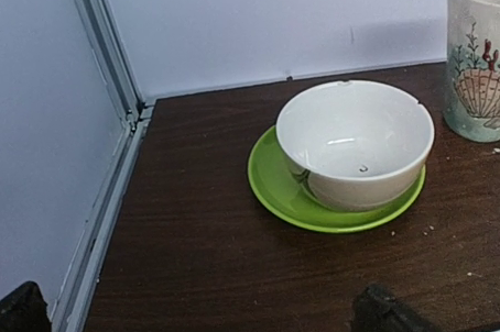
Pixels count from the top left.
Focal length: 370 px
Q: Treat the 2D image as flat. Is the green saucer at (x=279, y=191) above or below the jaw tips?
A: above
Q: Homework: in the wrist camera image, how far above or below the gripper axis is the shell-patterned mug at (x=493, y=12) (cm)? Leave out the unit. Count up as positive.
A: 7.2
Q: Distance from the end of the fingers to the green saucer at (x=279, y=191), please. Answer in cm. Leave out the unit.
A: 20.8
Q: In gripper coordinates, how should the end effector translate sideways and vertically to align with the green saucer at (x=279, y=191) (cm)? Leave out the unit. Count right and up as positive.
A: [6.4, -8.8]
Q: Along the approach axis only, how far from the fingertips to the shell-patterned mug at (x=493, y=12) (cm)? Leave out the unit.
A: 16.5
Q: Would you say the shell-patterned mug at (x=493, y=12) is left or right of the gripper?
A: right
